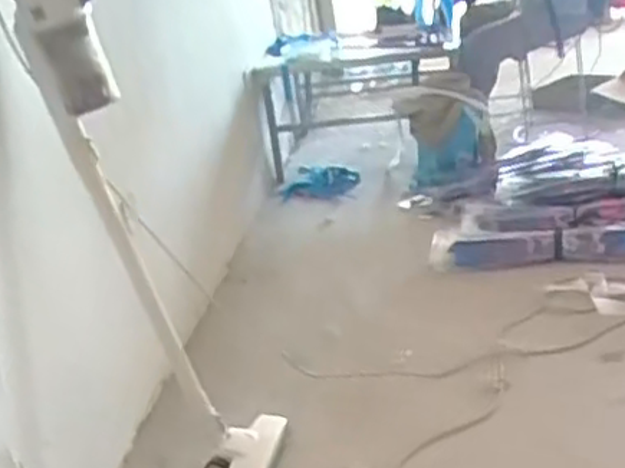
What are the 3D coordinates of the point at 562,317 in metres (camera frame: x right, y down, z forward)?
(0.564, 0.190, 2.020)

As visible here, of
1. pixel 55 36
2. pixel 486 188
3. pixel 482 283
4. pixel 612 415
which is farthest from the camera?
pixel 486 188

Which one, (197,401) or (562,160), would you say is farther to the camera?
(562,160)

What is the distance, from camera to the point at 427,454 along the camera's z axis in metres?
1.681

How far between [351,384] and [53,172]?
2.420ft

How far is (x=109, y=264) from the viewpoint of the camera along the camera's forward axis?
1571 millimetres

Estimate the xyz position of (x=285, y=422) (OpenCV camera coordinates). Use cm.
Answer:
(-5.2, 36.7, 178.4)

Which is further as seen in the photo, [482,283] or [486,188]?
[486,188]

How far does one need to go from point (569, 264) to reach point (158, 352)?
3.577 ft

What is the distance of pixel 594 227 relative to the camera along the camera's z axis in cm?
227.4

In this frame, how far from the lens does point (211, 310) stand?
1837 mm

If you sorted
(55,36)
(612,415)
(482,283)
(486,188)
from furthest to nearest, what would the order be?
(486,188) → (482,283) → (612,415) → (55,36)

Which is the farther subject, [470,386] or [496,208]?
[496,208]

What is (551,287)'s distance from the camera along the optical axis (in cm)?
214.9

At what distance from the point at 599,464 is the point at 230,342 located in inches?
29.10

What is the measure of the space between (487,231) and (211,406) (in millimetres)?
1001

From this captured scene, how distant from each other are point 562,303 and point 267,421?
2.486 ft

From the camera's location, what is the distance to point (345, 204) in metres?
2.846

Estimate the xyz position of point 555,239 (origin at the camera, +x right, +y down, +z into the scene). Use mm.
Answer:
(615, 13, 2259)

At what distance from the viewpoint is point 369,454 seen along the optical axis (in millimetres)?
1689

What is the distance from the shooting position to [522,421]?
169.9 cm

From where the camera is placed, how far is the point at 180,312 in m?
1.651

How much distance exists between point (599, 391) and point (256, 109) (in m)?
1.573
